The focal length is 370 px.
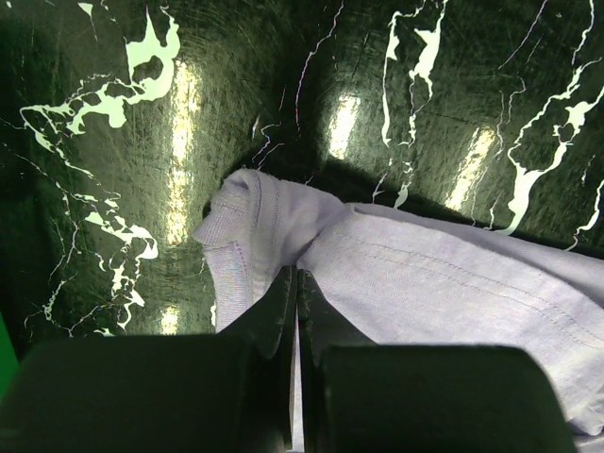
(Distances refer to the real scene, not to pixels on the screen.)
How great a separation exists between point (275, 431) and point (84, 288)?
137 mm

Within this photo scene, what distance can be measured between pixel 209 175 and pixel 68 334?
0.113 metres

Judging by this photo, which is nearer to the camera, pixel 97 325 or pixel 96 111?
pixel 96 111

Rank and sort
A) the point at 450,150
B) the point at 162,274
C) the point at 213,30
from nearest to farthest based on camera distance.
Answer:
1. the point at 213,30
2. the point at 450,150
3. the point at 162,274

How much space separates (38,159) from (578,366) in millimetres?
271

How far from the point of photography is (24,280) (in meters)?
0.160

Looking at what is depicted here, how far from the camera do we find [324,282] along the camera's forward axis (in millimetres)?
156

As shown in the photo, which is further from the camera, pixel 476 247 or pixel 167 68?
pixel 476 247

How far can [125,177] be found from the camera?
0.457ft

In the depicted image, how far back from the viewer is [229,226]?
0.139 meters

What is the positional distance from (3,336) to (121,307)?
0.177 feet

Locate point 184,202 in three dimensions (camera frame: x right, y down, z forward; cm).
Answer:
(-4.7, -1.1, 14.6)

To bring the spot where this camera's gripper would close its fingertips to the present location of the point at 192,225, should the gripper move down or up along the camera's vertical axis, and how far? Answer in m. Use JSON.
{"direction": "up", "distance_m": 0.021}

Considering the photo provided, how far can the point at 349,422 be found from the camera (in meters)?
0.030

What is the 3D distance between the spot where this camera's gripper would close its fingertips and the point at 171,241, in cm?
5.6

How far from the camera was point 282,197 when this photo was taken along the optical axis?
133mm

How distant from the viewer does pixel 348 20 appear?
0.117m

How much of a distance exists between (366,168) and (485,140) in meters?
0.047

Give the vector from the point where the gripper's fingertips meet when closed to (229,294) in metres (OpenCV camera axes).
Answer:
(-0.030, 0.009, 0.013)

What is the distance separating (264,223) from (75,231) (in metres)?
0.080

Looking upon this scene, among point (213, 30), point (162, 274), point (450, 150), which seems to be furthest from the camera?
point (162, 274)

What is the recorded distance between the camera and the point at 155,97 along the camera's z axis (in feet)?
0.411

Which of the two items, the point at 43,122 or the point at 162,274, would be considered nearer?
the point at 43,122

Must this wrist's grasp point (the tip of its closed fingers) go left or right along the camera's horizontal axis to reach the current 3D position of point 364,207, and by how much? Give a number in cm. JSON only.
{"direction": "right", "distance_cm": 2.6}

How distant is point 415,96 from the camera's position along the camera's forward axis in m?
0.131

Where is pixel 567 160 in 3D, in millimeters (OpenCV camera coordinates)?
(107, -28, 147)

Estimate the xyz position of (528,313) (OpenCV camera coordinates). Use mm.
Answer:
(107, 40, 173)
